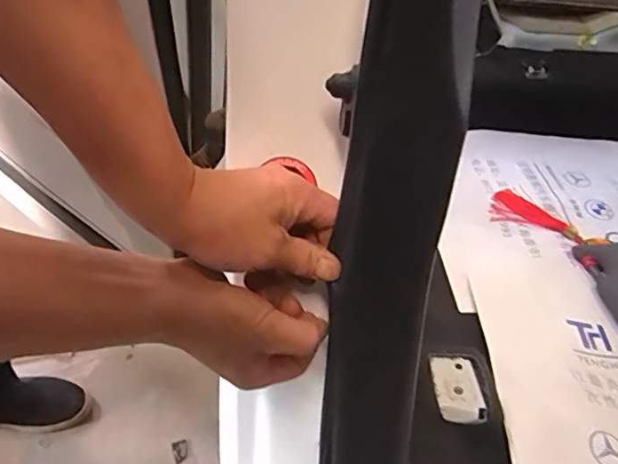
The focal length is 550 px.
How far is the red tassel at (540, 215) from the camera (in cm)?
85.5
